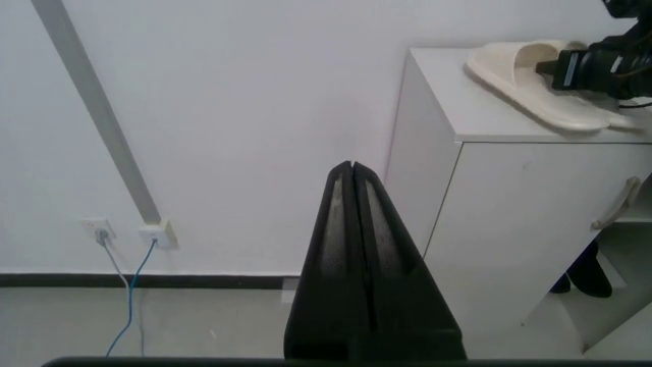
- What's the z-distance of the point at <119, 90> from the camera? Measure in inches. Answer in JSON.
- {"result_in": 26.2}
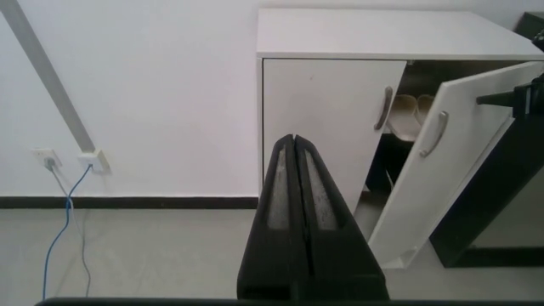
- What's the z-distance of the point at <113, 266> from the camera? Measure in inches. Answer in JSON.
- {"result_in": 41.8}
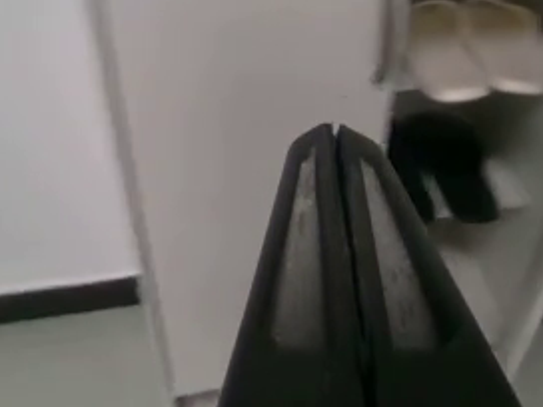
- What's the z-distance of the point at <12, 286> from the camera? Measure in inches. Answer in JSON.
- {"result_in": 45.5}
